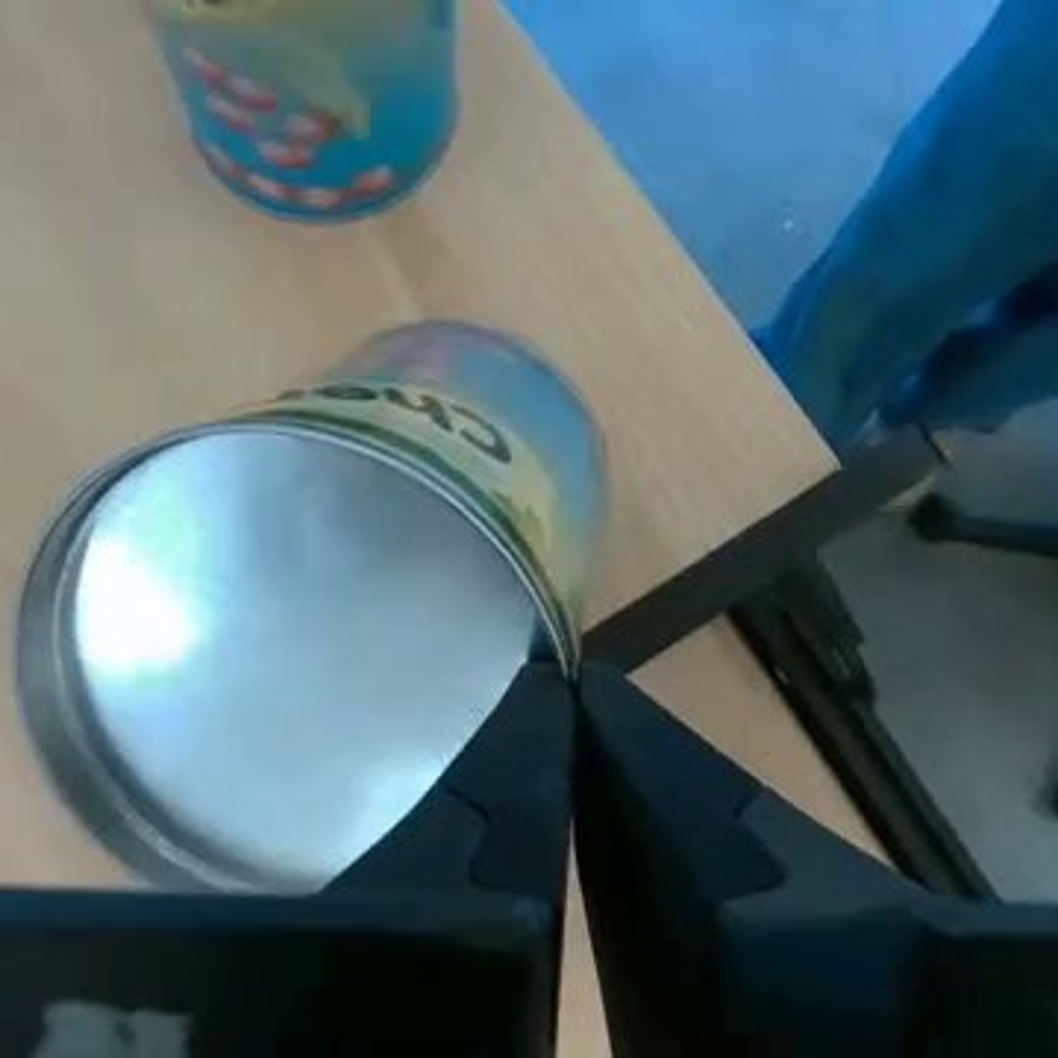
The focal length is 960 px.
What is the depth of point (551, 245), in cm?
23.5
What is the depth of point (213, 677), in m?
0.12
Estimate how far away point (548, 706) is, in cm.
9.1
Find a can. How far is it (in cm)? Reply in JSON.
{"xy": [318, 77], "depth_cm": 18.3}
